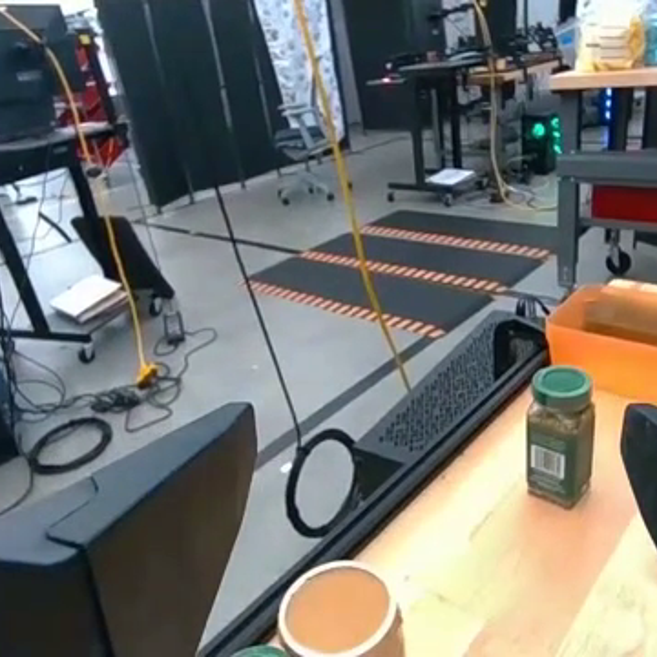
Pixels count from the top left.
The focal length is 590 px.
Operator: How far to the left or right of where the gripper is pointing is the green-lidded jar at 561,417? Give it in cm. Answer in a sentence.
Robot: The left/right gap between the gripper fingers and the green-lidded jar at 561,417 measures 12.1 cm to the right.
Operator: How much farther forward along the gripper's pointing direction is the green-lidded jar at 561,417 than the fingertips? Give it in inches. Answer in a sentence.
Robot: Along where the gripper points, the separation between its tips and the green-lidded jar at 561,417 is 11.9 in.
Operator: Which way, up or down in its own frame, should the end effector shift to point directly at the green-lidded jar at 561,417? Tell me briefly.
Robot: It's down.
